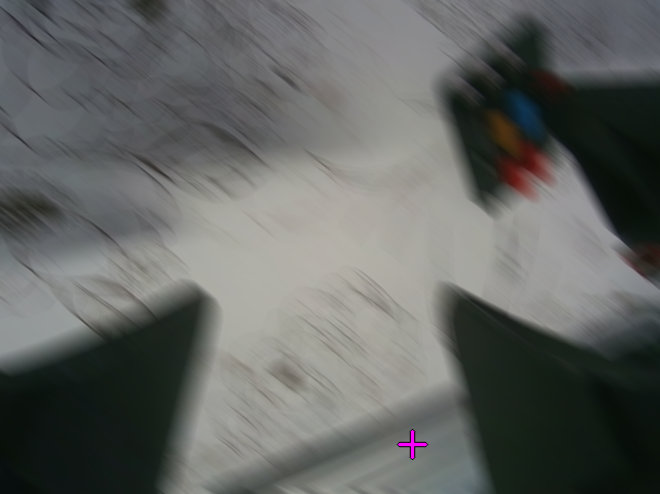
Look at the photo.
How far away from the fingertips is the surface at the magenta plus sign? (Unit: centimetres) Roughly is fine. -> 24 cm
